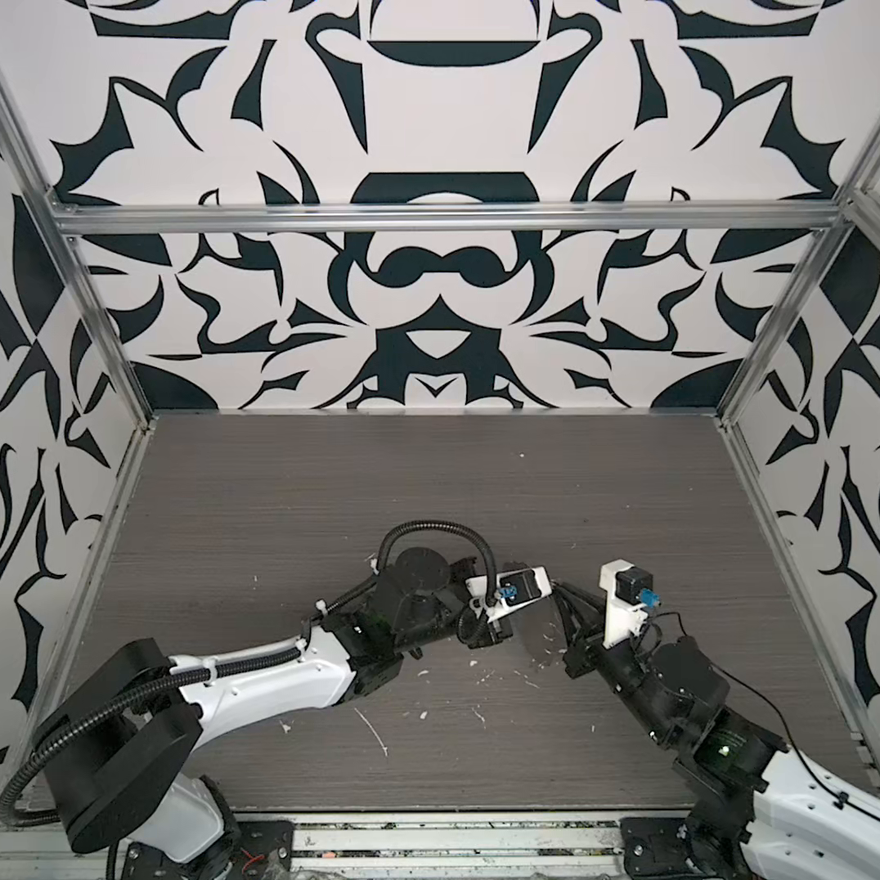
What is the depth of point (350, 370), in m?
1.212
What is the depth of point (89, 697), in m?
0.460
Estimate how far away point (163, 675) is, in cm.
47.6
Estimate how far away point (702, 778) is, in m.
0.591
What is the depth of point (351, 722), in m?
0.864
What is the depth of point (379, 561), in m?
0.610
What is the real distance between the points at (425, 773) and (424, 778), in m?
0.006
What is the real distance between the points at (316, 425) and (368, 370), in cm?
16.2
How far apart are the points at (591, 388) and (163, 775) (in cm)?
104.7
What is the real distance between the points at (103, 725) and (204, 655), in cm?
8.4
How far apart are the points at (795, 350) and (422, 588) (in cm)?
89.3
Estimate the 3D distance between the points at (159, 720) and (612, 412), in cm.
108.9
